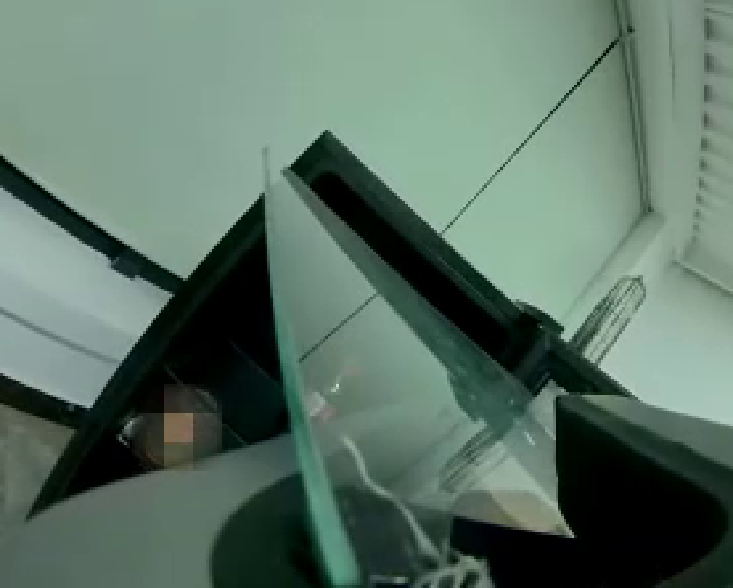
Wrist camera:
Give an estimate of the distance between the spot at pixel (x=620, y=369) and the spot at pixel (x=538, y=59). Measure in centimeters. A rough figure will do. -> Roughly 266 centimeters.
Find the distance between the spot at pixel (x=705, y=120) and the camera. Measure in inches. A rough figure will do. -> Roughly 61 inches.
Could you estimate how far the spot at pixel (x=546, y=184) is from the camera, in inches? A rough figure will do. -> Roughly 65 inches.
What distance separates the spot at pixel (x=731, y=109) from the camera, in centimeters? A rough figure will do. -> Roughly 135 centimeters.
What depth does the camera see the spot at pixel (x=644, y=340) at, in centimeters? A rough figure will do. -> Roughly 279 centimeters.
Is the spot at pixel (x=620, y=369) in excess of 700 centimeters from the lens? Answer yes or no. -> No.
